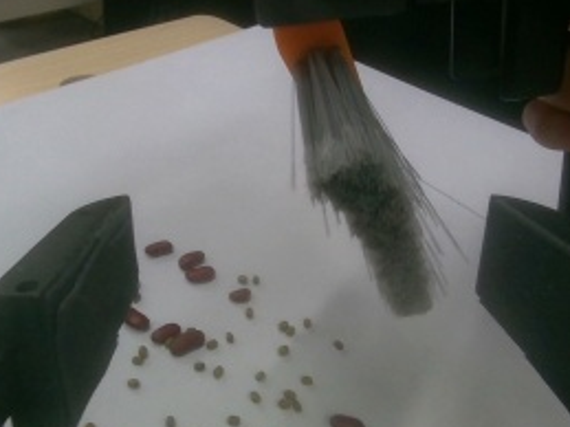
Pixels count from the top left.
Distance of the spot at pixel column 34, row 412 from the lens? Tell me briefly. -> 6.5 centimetres, roughly.
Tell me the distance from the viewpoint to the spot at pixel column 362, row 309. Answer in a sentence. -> The camera is 27.0 centimetres from the spot at pixel column 362, row 309.
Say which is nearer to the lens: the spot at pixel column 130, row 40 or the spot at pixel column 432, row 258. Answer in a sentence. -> The spot at pixel column 432, row 258 is nearer.
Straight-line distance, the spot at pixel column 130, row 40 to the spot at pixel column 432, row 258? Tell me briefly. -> 40.5 centimetres
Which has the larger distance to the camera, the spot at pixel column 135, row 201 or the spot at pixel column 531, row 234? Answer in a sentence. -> The spot at pixel column 135, row 201 sits farther back.
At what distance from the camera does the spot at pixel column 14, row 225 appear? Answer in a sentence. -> It's about 26.5 centimetres away.
